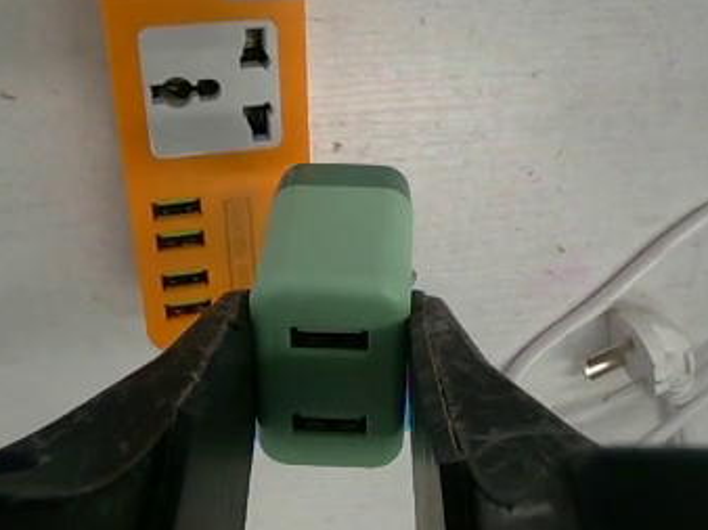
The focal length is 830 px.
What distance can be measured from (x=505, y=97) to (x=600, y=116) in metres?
0.037

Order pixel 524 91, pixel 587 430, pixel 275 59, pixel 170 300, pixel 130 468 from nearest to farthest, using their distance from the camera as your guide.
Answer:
pixel 130 468, pixel 275 59, pixel 170 300, pixel 524 91, pixel 587 430

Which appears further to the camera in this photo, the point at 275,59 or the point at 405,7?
the point at 405,7

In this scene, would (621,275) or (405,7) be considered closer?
(405,7)

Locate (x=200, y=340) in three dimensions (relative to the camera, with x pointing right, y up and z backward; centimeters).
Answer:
(-2.1, -1.0, -11.5)

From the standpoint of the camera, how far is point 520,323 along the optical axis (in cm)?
30.8

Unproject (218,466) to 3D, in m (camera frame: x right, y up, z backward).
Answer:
(-0.012, -0.018, -0.075)

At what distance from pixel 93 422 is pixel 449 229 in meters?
0.206

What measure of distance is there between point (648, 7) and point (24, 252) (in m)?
0.209

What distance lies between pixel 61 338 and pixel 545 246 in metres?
0.167

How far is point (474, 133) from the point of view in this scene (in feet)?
0.869

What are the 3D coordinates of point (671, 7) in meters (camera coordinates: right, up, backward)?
(0.104, 0.084, -0.261)

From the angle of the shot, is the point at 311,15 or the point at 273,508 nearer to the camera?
the point at 273,508

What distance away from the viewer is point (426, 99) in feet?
0.836

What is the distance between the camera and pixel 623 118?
0.908ft

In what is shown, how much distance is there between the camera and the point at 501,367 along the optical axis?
1.036 feet

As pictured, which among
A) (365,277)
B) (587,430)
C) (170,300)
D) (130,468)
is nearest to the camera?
(130,468)

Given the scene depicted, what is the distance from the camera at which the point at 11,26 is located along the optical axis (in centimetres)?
21.5

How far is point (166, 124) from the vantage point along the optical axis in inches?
8.13

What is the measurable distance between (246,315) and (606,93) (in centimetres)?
18.3

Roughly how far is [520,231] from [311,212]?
0.159 meters

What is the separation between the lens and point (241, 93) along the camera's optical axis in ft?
0.683

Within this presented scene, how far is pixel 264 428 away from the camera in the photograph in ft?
0.285
